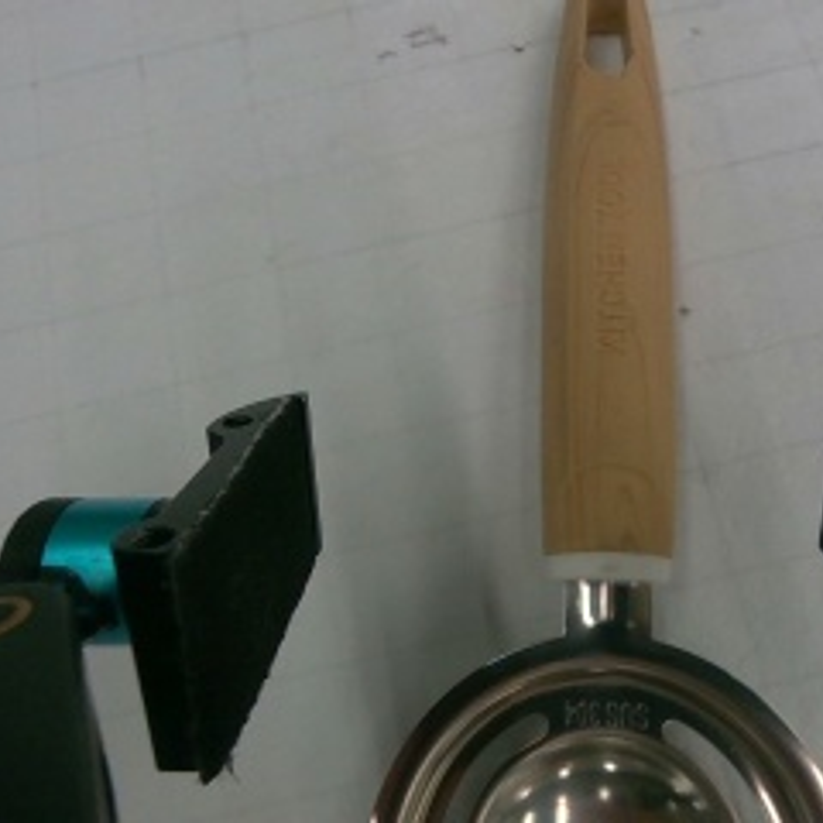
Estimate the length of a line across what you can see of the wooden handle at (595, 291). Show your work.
Actual size ≈ 2.2 cm
Endpoints: (543, 291), (673, 291)
Size in the image = 673 - 543 = 130 px
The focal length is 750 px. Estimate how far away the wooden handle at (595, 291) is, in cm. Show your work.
Depth = focal length · actual size / size in the image = 750 · 2.2 / 130 = 12.7 cm
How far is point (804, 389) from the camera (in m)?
0.14
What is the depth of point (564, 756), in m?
0.12
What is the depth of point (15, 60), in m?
0.17
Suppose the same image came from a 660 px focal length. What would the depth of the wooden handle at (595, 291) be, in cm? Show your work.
Depth = focal length · actual size / size in the image = 660 · 2.2 / 130 = 11.2 cm
